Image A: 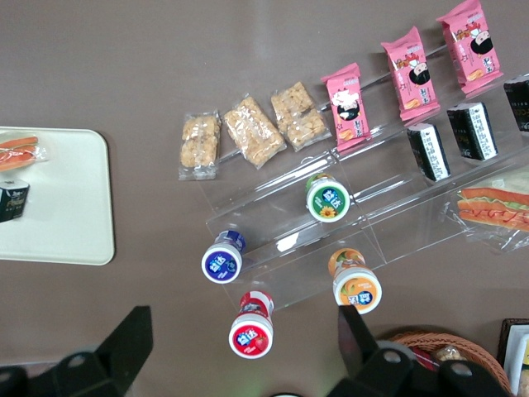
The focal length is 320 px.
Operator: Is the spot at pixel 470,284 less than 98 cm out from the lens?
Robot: yes
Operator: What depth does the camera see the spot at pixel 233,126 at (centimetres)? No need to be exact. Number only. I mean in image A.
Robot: 54
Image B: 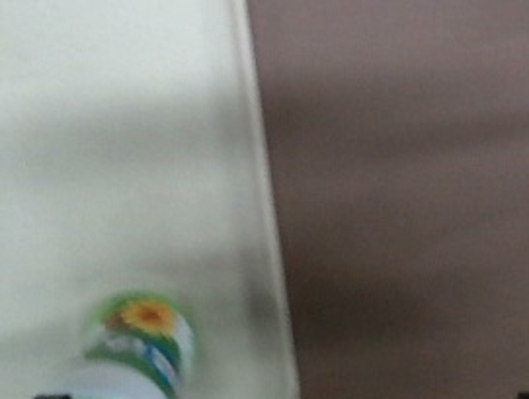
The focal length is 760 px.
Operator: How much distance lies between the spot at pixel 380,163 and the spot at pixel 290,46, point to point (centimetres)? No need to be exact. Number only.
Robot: 6
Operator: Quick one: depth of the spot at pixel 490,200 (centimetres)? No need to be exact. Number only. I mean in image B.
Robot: 32
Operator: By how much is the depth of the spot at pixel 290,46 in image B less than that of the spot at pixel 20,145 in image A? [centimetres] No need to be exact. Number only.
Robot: 26
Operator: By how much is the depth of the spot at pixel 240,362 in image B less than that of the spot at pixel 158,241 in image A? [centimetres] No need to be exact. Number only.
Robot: 27
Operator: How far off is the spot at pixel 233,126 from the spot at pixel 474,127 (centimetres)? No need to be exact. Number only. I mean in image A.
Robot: 35
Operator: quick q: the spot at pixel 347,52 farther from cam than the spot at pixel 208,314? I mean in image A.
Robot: no
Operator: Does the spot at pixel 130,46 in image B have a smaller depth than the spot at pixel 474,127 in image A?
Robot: yes
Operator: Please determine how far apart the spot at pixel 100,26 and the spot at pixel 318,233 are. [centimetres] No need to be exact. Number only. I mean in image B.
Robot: 13
